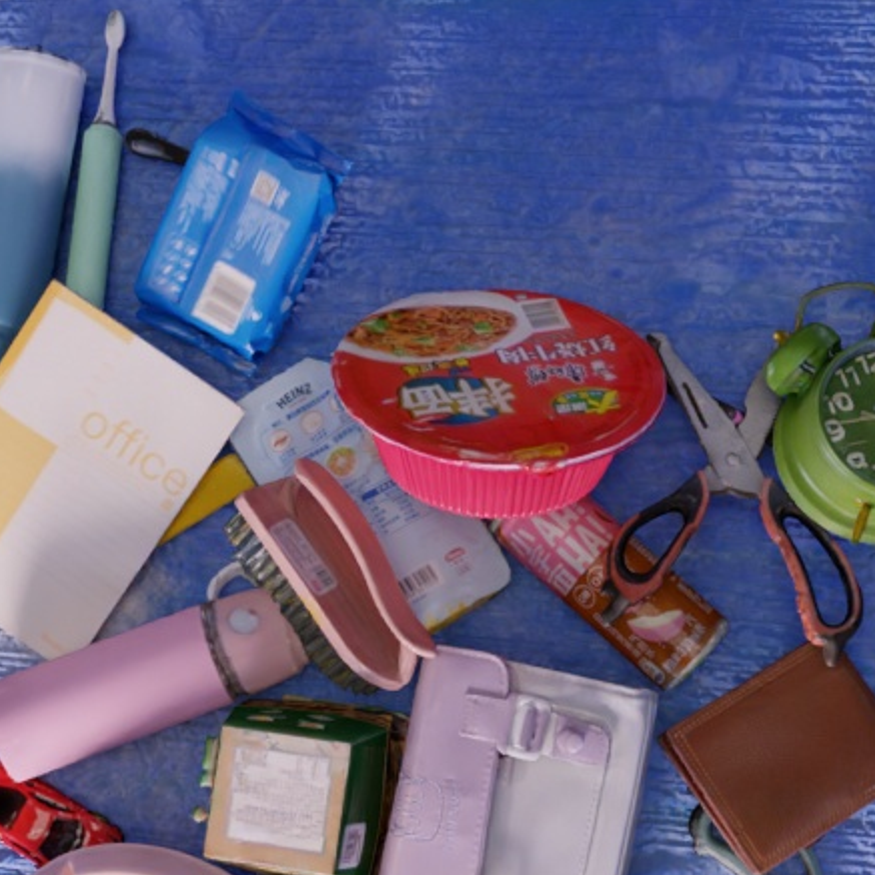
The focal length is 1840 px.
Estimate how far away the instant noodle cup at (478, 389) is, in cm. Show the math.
Opposite edges: (336, 394), (666, 394)
Actual size across the view ~ 19.3 cm
Size in the image = 666 - 336 = 330 px
Depth = focal length * actual size / size in the image = 1840 * 19.3 / 330 = 107.6 cm
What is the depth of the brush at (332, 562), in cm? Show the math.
Opposite edges: (266, 483), (395, 689)
Actual size across the view ~ 14.4 cm
Size in the image = sqrt((395 - 266)**2 + (689 - 483)**2) = 243 px
Depth = focal length * actual size / size in the image = 1840 * 14.4 / 243 = 109.0 cm
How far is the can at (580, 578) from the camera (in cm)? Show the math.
Opposite edges: (500, 520), (683, 682)
Actual size across the view ~ 14.5 cm
Size in the image = sqrt((683 - 500)**2 + (682 - 520)**2) = 244 px
Depth = focal length * actual size / size in the image = 1840 * 14.5 / 244 = 109.3 cm
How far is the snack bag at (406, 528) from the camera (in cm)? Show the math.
Opposite edges: (256, 387), (474, 609)
Actual size across the view ~ 19.2 cm
Size in the image = sqrt((474 - 256)**2 + (609 - 387)**2) = 311 px
Depth = focal length * actual size / size in the image = 1840 * 19.2 / 311 = 113.6 cm
